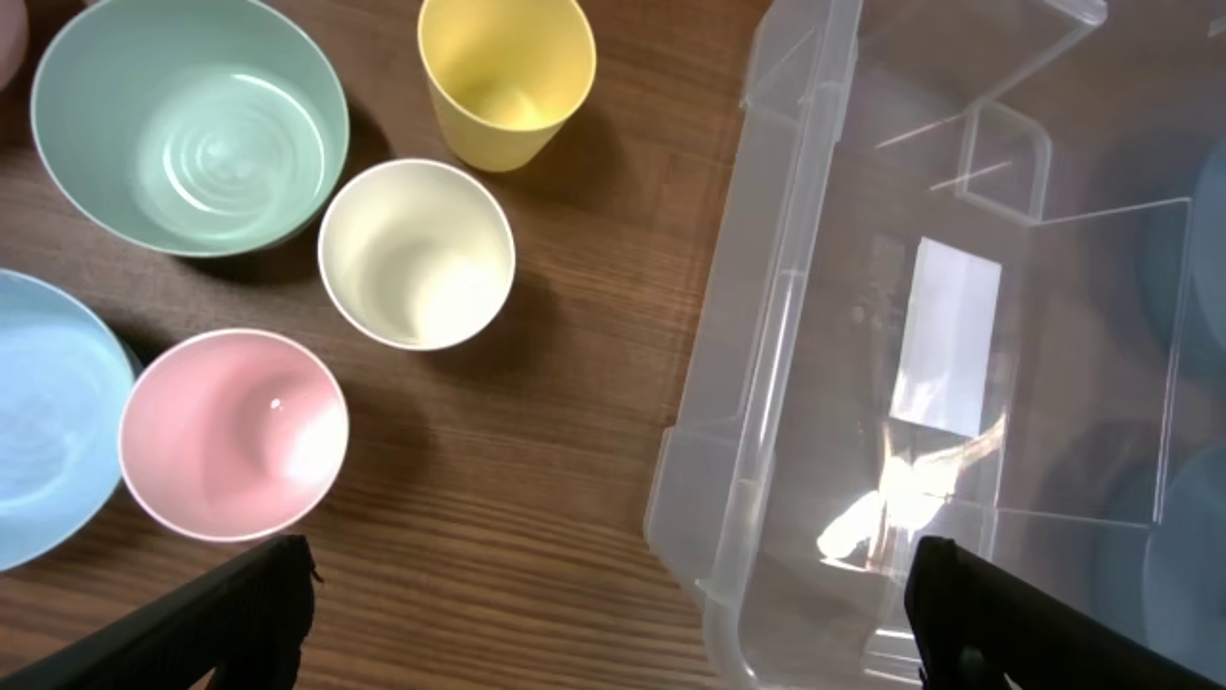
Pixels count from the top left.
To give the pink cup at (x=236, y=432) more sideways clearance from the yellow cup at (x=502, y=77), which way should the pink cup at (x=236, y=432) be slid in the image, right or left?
Left.
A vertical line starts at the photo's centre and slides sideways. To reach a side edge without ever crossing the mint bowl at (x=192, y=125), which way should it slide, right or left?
Right.
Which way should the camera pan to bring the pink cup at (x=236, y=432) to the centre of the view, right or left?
Left.
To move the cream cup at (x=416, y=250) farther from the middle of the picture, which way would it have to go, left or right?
Left.
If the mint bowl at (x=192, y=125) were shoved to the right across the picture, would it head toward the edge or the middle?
The middle.
